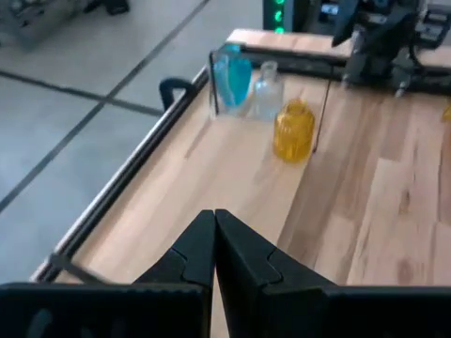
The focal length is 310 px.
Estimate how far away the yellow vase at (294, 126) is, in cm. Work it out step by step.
Real size ≈ 10.0 cm
Edge pixels: (292, 162), (296, 99)
Size in the image = sqrt((296 - 292)^2 + (162 - 99)^2) = 63 px
Distance = focal length * real size / size in the image = 310 * 10.0 / 63 = 49.2 cm
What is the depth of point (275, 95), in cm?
58.0
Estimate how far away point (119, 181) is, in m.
0.600
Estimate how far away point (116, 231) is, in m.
0.541
